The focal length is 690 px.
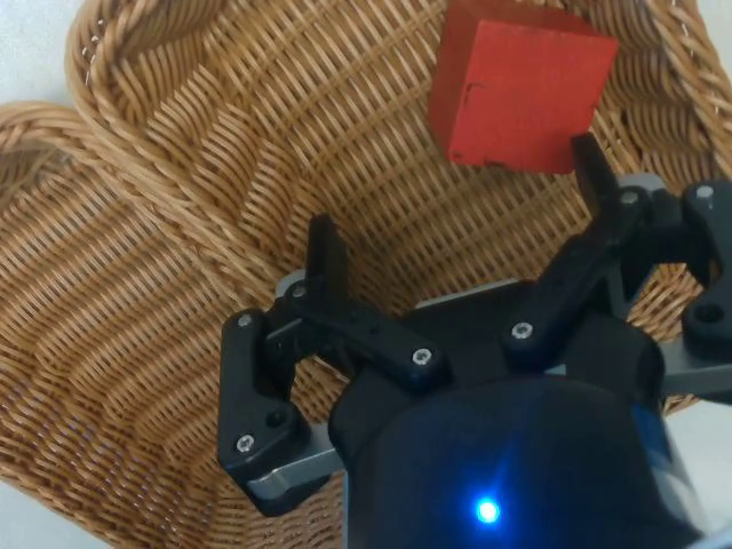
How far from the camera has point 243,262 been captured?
0.931ft

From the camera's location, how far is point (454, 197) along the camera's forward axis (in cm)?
32.5

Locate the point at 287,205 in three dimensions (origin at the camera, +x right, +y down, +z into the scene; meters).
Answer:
(-0.035, -0.036, 0.304)

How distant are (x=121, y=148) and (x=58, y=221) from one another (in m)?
0.11

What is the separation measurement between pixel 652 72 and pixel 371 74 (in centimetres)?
10.9

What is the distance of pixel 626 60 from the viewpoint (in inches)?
10.74

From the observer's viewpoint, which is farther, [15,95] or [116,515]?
[116,515]

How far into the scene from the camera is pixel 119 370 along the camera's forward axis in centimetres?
39.8

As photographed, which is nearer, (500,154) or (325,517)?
(500,154)

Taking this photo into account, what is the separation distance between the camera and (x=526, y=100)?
241 mm

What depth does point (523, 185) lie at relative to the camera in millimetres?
322

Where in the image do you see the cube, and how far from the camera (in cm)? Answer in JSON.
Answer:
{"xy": [519, 86], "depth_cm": 23.8}

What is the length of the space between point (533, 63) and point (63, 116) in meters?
0.17

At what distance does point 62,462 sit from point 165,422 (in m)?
0.06

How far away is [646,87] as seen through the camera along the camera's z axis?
273 millimetres

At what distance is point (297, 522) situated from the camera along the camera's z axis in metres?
0.43

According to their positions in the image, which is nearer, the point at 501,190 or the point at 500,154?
the point at 500,154

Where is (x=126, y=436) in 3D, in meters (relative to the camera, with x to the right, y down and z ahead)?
(-0.146, 0.091, 0.424)
